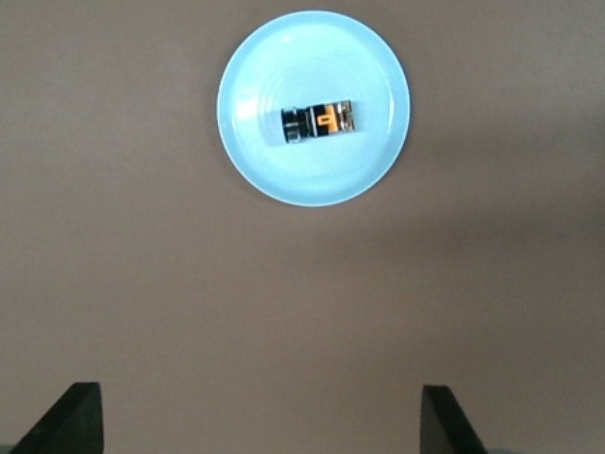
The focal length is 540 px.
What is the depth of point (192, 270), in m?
0.565
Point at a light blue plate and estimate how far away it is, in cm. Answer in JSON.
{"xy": [309, 57], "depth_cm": 52.4}
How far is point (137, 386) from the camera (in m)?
0.586
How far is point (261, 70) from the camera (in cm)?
52.5
